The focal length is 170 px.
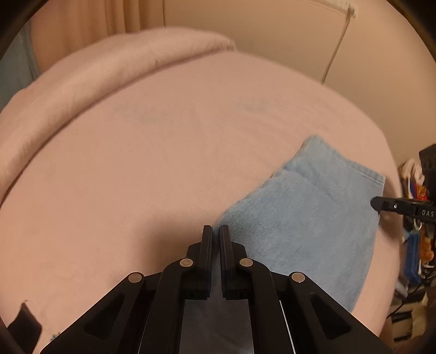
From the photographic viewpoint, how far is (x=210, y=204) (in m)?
0.173

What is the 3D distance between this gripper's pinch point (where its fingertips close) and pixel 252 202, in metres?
0.043

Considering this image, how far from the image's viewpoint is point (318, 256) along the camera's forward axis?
128 millimetres

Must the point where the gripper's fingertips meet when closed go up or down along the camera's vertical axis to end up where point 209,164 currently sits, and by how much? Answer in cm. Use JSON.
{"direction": "up", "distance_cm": 5.9}

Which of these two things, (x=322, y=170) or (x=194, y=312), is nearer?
(x=194, y=312)

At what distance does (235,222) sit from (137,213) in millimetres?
102

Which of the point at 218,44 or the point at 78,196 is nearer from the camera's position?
the point at 78,196

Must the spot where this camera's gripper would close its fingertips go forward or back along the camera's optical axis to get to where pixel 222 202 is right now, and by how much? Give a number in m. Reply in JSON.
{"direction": "forward", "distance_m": 0.044}

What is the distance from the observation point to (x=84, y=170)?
18.4cm

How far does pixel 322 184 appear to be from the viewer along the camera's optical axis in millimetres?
165

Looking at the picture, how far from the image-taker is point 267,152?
0.209 meters

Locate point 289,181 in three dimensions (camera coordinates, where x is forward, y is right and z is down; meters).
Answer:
(0.164, 0.077, -0.003)

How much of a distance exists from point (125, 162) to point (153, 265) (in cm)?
13.3

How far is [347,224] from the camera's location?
0.145 m

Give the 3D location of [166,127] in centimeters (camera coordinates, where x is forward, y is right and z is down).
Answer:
(22.4, -7.3, -8.2)

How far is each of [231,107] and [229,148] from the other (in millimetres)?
90

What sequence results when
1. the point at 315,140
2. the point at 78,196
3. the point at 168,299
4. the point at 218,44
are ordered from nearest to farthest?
1. the point at 168,299
2. the point at 78,196
3. the point at 315,140
4. the point at 218,44

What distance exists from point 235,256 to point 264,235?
58 millimetres

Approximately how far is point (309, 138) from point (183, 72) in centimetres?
29.4

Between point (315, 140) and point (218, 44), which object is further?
point (218, 44)

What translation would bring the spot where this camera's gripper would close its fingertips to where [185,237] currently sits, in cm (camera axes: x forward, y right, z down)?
(2.1, -2.9, 1.6)

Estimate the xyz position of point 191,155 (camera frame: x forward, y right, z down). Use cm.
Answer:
(20.3, -3.1, -3.6)

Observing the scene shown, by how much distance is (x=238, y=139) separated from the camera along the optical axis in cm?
21.8

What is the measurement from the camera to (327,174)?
0.176m

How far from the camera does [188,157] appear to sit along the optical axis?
20.1 centimetres

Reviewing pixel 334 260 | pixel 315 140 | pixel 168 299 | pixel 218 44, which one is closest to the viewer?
pixel 168 299

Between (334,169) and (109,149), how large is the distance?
31.6 cm
